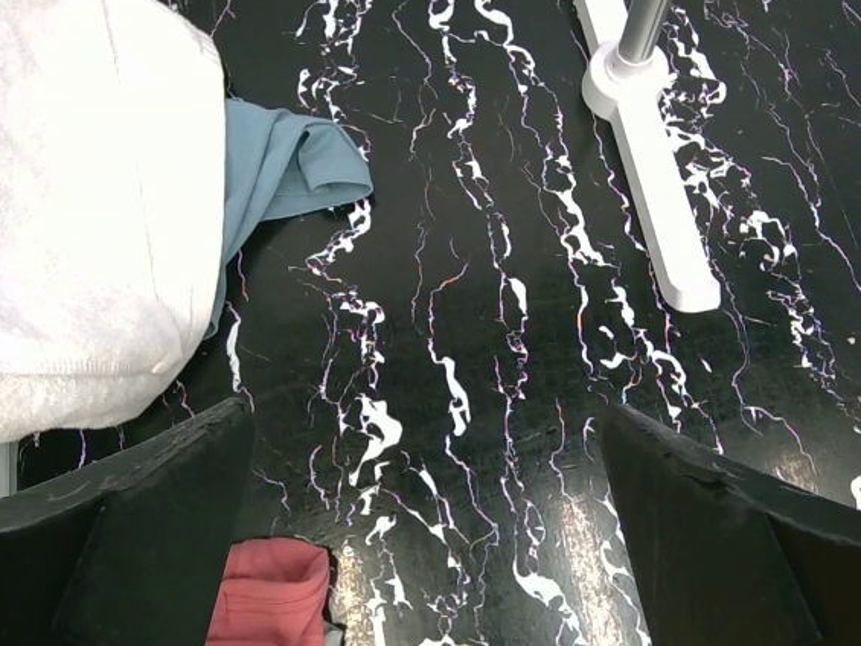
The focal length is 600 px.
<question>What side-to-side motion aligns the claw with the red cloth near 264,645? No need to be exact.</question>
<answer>Left by 9 cm.</answer>
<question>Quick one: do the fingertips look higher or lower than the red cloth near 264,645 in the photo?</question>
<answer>Higher.</answer>
